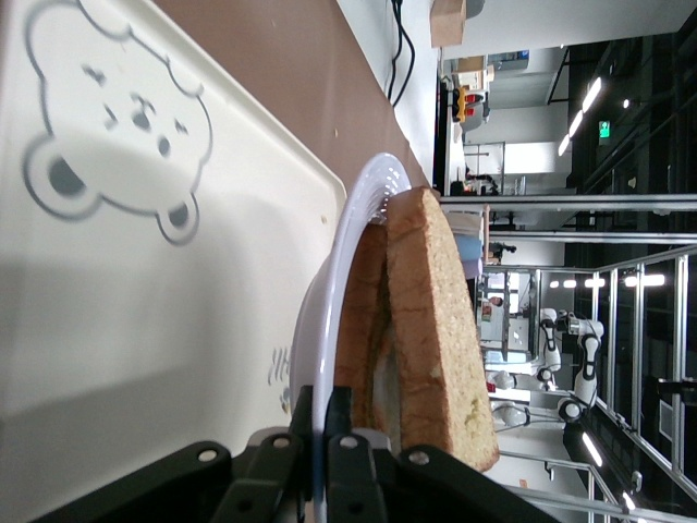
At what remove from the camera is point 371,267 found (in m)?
0.201

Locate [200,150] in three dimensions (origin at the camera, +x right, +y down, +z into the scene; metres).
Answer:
(-0.093, -0.071, 0.259)

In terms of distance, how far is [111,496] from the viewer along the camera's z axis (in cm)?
9.4

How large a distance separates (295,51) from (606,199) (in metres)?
1.169

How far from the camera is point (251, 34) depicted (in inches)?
12.28

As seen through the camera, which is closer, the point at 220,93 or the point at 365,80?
the point at 220,93

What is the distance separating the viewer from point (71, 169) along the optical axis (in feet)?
0.585

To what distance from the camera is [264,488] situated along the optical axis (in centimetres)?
9.1

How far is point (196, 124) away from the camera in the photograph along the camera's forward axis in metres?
0.254

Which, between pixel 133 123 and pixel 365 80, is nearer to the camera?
pixel 133 123

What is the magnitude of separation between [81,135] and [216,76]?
10.4 centimetres

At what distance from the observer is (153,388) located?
22.7cm

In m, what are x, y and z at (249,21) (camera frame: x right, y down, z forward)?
(-0.075, -0.181, 0.310)

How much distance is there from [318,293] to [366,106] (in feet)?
1.656

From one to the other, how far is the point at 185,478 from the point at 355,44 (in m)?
0.566

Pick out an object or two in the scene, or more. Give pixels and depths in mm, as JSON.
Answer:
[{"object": "plate", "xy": [359, 217], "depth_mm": 182}]

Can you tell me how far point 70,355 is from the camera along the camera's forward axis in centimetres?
18.0

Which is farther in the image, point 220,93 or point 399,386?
point 220,93
